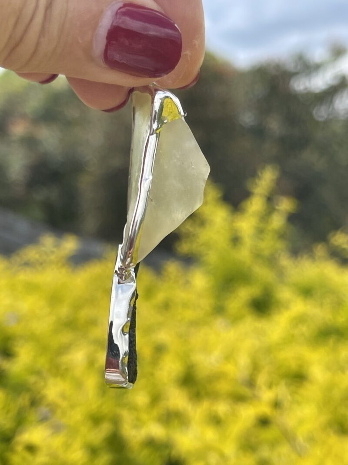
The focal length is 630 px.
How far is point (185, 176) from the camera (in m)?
0.12
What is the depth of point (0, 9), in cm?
11.5
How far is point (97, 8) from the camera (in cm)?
11.7
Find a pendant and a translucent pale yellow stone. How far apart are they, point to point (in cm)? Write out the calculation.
Pendant: at (151, 211), depth ≈ 11.5 cm
Translucent pale yellow stone: at (167, 178), depth ≈ 11.8 cm
Offset in the image plane ≈ 0.7 cm
Depth offset = 11.8 - 11.5 = 0.3 cm
Straight-line distance = sqrt(offset in the image plane^2 + depth offset^2) = sqrt(0.7^2 + 0.3^2) = 0.8 cm
